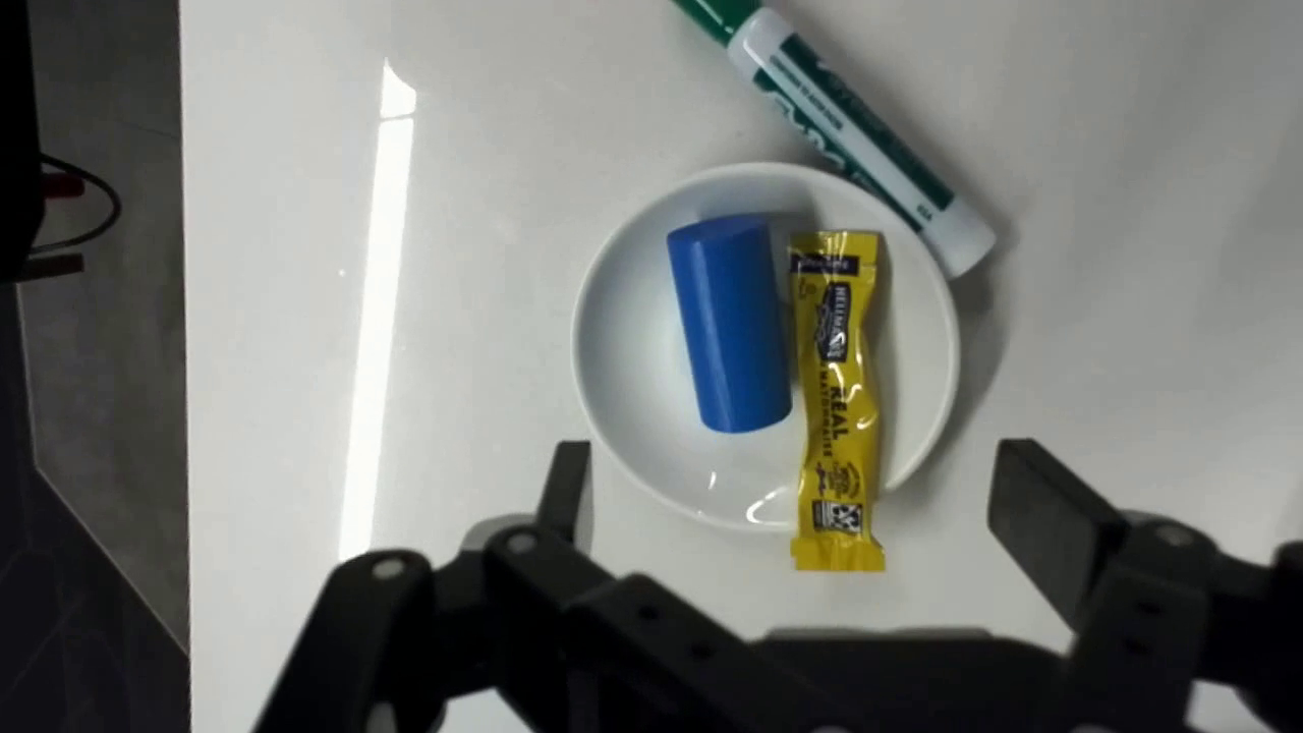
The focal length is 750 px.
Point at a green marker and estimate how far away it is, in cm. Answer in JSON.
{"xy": [771, 54], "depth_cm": 20.2}
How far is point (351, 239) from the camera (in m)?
0.267
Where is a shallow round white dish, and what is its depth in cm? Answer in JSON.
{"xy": [717, 474], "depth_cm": 26.5}
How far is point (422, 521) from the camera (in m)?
0.308
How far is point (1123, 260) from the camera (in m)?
0.218
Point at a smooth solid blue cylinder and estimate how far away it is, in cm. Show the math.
Location: (721, 258)
Endpoints: (684, 333), (780, 316)
Span in pixels = sqrt((780 - 684)^2 + (333 - 316)^2) = 97 px
Physical span: about 2.9 cm
Distance from the camera = focal length * physical span / span in pixels = 750 * 2.9 / 97 = 22.4 cm
